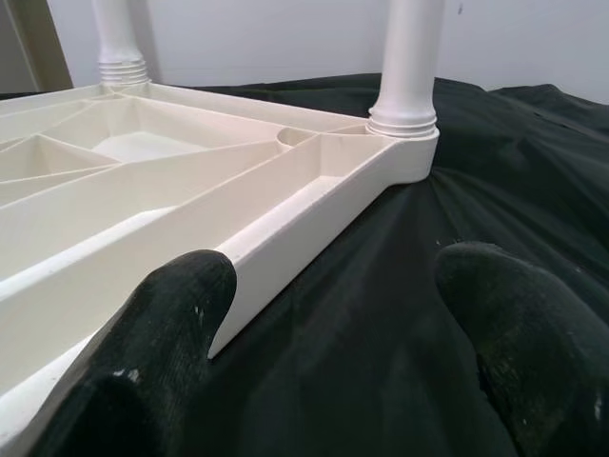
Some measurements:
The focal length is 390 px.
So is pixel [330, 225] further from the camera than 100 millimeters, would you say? yes
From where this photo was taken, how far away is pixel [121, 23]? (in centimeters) approximately 41 centimeters
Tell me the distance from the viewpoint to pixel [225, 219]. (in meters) approximately 0.20 meters
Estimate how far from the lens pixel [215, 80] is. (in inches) approximately 19 inches
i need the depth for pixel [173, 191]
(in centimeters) approximately 25 centimeters
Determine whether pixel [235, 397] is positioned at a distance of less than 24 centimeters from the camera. yes
